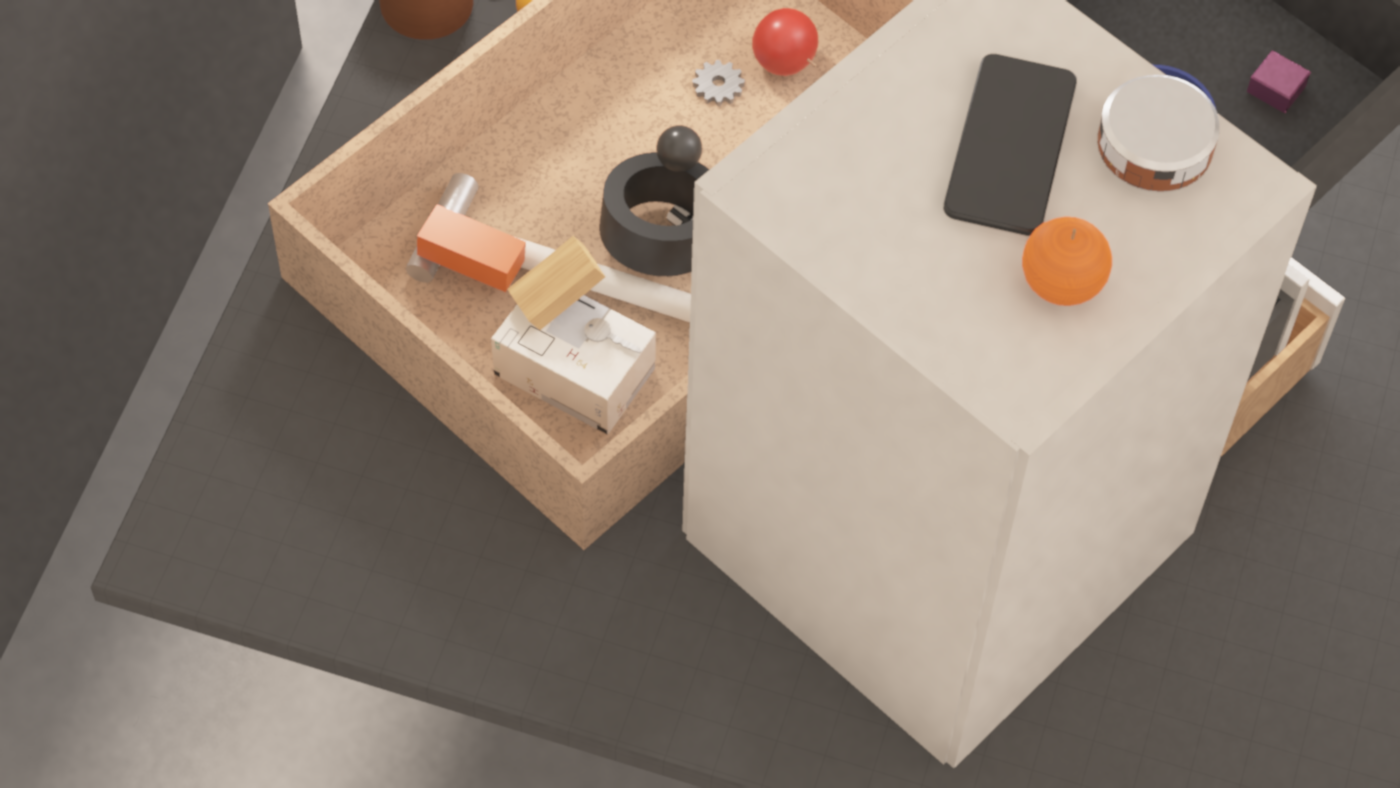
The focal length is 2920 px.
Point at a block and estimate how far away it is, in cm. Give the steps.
Position in the image: (471, 248)
Edge pixels: (423, 228), (519, 268)
Apparent size = sqrt((519 - 423)**2 + (268 - 228)**2) = 104 px
True size ~ 9.7 cm
Depth = focal length * true size / apparent size = 2920 * 9.7 / 104 = 272.3 cm
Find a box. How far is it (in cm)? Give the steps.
Position in the image: (576, 362)
Edge pixels: (507, 317), (640, 388)
Apparent size = sqrt((640 - 507)**2 + (388 - 317)**2) = 151 px
True size ~ 13.5 cm
Depth = focal length * true size / apparent size = 2920 * 13.5 / 151 = 261.1 cm
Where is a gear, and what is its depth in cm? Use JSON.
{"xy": [718, 91], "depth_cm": 280.8}
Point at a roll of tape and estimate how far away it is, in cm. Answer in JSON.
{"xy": [641, 235], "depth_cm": 263.1}
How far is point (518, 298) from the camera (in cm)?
259.5
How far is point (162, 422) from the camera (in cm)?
333.1
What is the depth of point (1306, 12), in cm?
235.1
